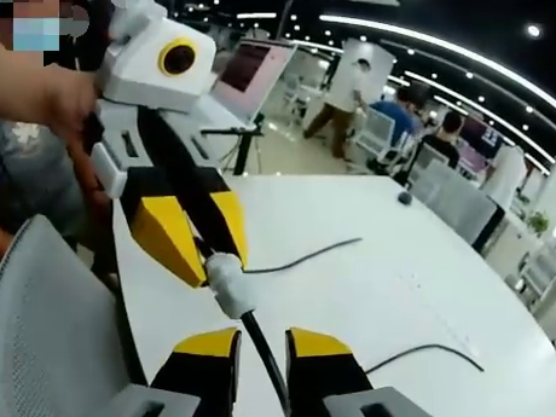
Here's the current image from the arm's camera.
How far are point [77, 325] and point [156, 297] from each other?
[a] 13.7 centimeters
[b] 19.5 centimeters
[a] 13.7 centimeters
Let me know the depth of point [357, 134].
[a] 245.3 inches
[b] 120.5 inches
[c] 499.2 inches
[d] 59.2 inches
[b] 120.5 inches
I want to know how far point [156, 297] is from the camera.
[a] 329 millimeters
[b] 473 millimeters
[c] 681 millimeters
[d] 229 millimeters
[a] 329 millimeters
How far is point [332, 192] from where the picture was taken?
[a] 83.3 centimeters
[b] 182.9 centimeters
[a] 83.3 centimeters
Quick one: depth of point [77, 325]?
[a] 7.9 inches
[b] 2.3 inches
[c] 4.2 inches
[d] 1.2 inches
[a] 7.9 inches
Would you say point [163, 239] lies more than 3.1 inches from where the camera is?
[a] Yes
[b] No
[a] Yes
